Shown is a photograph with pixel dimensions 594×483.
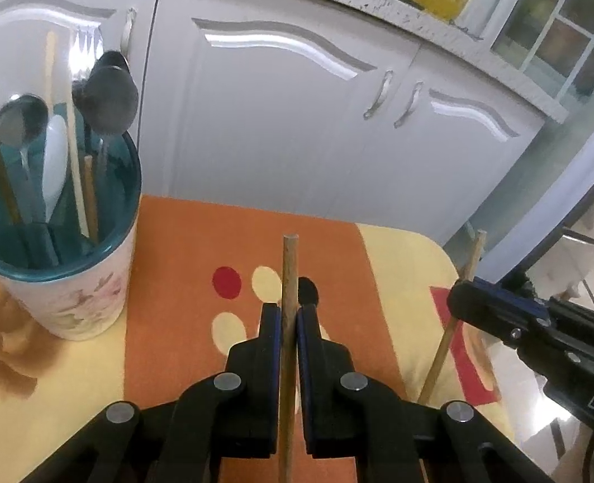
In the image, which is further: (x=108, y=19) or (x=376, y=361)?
(x=108, y=19)

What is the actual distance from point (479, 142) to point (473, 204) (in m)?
0.229

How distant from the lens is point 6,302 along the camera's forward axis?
217 mm

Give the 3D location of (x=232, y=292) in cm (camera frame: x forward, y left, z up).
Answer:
(31.5, 6.0, -4.8)

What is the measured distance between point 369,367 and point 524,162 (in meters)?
0.817

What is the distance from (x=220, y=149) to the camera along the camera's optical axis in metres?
0.639

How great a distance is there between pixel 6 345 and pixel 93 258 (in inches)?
5.98

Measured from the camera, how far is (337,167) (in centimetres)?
71.6

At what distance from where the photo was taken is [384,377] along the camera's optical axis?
1.016 feet

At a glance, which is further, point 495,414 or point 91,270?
point 495,414

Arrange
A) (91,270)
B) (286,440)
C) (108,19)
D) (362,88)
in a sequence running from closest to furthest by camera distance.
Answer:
(286,440) < (91,270) < (108,19) < (362,88)

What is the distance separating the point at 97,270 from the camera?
16.9cm

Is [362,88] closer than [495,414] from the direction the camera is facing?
No

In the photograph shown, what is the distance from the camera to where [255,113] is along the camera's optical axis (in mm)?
586

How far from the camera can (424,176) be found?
2.535ft

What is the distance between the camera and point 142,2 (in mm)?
388

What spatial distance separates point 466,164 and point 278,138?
471 mm

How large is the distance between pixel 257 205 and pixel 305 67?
0.340 metres

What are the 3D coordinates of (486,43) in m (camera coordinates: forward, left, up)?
(0.882, -0.640, 0.654)

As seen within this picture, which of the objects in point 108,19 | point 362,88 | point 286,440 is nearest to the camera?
point 286,440

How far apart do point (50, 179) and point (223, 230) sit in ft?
0.657

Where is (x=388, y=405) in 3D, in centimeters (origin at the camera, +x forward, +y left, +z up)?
(7.2, -2.1, -3.8)

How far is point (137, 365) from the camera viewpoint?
9.42 inches
